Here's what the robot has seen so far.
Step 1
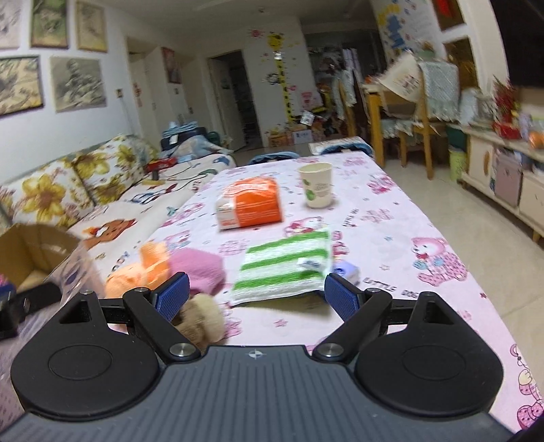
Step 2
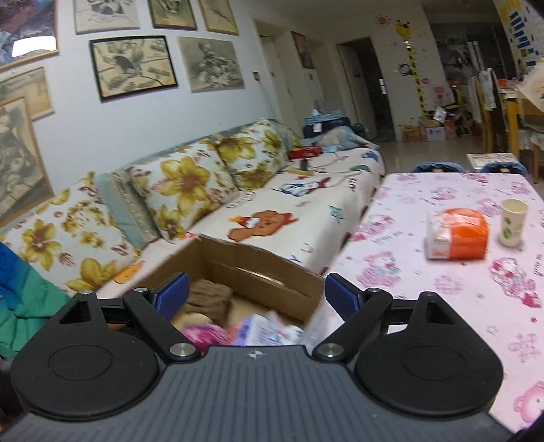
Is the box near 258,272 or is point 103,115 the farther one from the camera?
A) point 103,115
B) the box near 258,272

A

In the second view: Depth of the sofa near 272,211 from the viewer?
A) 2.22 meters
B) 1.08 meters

B

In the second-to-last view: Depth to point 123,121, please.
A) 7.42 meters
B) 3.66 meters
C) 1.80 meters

C

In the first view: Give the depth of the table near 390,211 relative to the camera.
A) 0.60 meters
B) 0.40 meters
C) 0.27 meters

B

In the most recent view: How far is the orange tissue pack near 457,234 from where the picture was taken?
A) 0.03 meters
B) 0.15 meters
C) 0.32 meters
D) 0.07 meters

C

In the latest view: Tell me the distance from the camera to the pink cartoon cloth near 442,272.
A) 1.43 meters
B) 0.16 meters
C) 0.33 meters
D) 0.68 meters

C

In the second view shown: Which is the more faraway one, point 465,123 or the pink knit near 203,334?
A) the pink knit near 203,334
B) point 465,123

B

